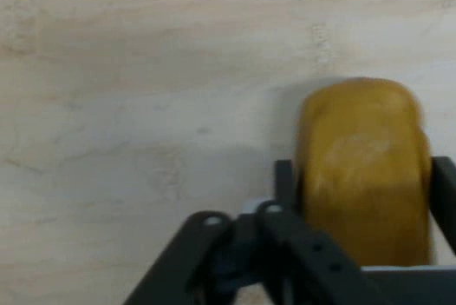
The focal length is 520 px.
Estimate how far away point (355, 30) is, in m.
0.21
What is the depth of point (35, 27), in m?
0.20
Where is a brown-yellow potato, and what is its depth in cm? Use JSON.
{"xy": [365, 161], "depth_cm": 17.3}
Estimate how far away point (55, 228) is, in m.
0.20
